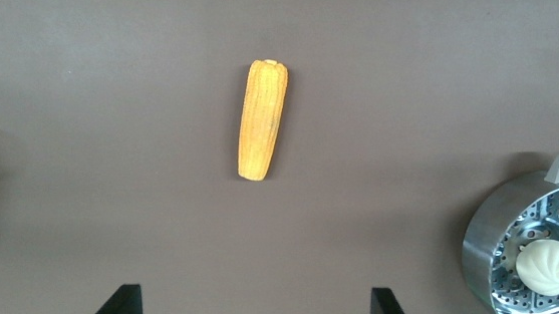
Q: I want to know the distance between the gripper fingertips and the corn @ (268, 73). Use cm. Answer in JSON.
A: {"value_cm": 35.1}
